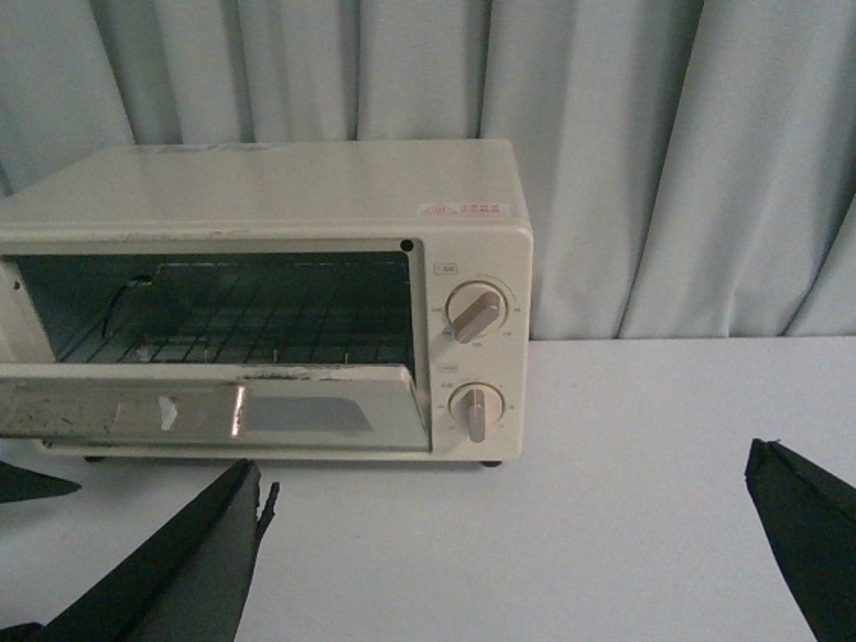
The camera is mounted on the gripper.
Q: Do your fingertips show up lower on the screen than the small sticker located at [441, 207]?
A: Yep.
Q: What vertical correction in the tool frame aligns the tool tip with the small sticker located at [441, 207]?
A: 4.6cm down.
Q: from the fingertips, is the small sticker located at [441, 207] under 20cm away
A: Nope.
